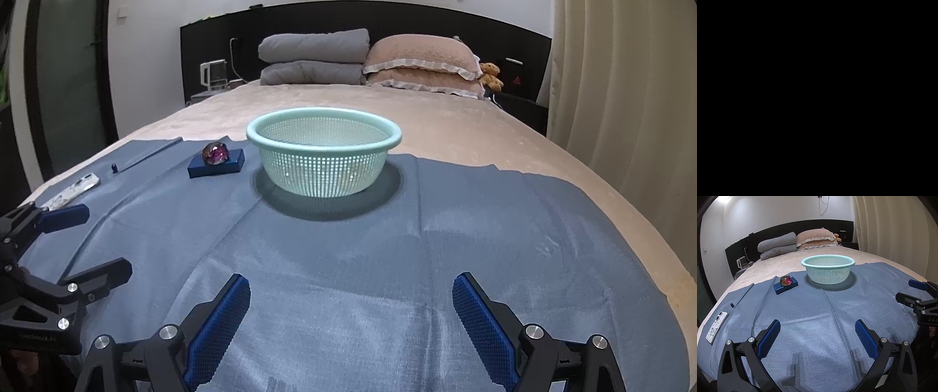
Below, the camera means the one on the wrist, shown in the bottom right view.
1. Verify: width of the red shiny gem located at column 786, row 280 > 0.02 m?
yes
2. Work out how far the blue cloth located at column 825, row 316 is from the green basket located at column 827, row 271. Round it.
The distance is about 14 cm.
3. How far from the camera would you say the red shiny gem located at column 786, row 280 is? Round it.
Roughly 32 cm.
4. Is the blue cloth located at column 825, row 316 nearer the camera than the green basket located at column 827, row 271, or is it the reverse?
The blue cloth is nearer.
